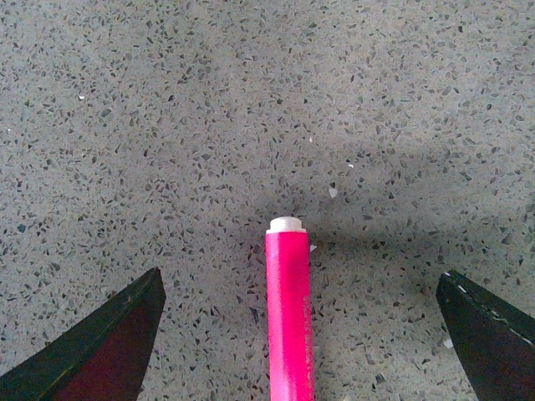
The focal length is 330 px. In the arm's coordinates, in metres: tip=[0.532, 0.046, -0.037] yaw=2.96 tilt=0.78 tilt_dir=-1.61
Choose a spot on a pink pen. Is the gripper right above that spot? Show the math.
Pink pen: pixel (287, 238)
Spot straight below the gripper: (296, 280)
Error right in the image ≈ -0.003 m
Error up in the image ≈ 0.014 m
Image right, in the arm's axes = (cos(yaw), sin(yaw)) = (cos(2.96), sin(2.96)) = (-0.984, 0.181)
Image up, in the arm's axes = (-sin(yaw), cos(yaw)) = (-0.181, -0.984)
Move = error right * image right + error up * image up = -0.003 * (-0.984, 0.181) + 0.014 * (-0.181, -0.984) = (0.000, -0.014) m
Target = tip + move = (0.532, 0.046) + (0.000, -0.014) = (0.532, 0.032) m
Length of the move = sqrt(0.000^2 + (-0.014)^2) = 0.014 m
Lined up (within 0.02 m)? 0.014 < 0.02, so yes
